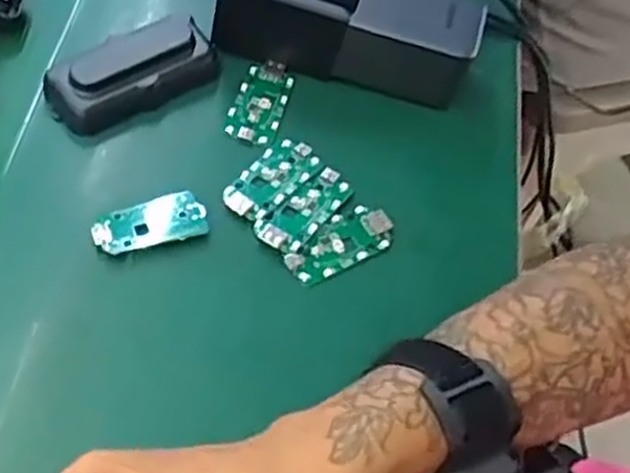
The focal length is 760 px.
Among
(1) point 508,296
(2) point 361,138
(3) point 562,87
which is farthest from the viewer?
(3) point 562,87

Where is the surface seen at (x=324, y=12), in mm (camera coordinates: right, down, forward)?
(4, -134, 459)

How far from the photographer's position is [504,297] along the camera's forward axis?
0.38 meters

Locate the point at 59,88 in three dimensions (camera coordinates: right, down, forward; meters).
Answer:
(-0.154, -0.090, 0.438)

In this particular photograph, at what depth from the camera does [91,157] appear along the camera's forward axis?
1.427 ft

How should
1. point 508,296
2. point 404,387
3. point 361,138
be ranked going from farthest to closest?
point 361,138
point 508,296
point 404,387

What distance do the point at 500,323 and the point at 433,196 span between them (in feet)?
0.41

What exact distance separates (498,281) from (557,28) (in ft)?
1.42

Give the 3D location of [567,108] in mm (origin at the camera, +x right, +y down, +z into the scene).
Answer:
(258, -136, 871)

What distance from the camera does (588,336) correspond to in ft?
1.19

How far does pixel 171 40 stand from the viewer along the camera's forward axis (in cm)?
46.7

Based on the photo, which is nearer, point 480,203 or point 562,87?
point 480,203

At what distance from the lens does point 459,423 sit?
1.084 feet

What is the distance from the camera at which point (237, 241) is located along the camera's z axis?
0.42 metres

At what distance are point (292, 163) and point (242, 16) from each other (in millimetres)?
99

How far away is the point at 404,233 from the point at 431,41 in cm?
11.4

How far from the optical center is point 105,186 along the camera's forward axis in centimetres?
42.6

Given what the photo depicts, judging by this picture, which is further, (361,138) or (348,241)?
(361,138)

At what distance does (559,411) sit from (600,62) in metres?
0.56

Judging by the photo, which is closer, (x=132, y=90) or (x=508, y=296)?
(x=508, y=296)

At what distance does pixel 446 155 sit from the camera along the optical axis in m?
0.49

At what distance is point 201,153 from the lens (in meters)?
0.45

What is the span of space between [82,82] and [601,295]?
0.29 m
